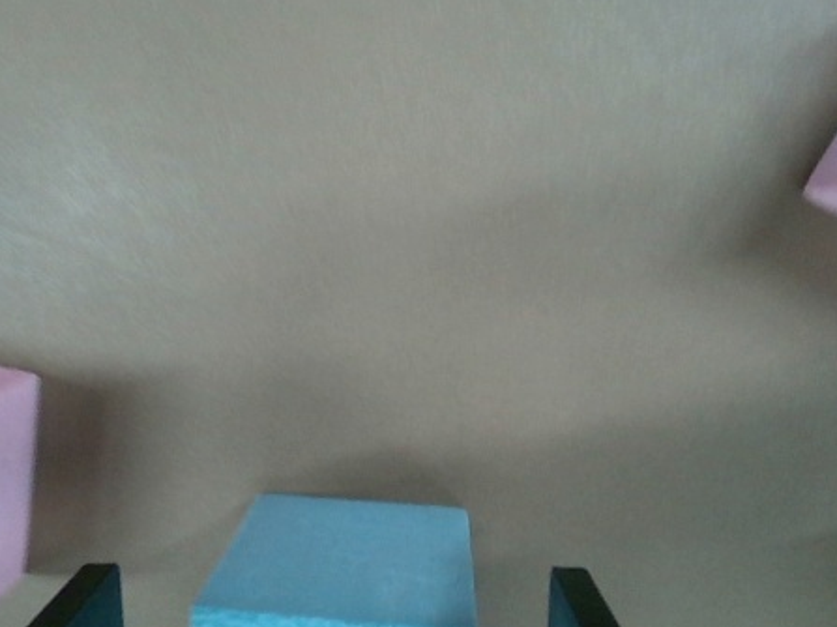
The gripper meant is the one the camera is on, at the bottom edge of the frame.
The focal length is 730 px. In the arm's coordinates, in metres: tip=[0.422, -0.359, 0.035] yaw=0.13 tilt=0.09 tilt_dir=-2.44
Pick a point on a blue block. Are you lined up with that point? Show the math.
Blue block: at (334, 611)
Spot straight below the gripper: (334, 608)
Error right in the picture ≈ 0.002 m
Error up in the picture ≈ 0.007 m
Picture right, in the arm's axes = (cos(yaw), sin(yaw)) = (cos(0.13), sin(0.13)) = (0.992, 0.130)
Picture up, in the arm's axes = (-sin(yaw), cos(yaw)) = (-0.130, 0.992)
Move = error right × picture right + error up × picture up = 0.002 × (0.992, 0.130) + 0.007 × (-0.130, 0.992) = (0.001, 0.007) m
New position = tip + move = (0.422, -0.359) + (0.001, 0.007) = (0.423, -0.352) m
Distance to move = √(0.001² + 0.007²) = 0.007 m
Lined up (within 0.02 m)? 0.007 < 0.02, so yes
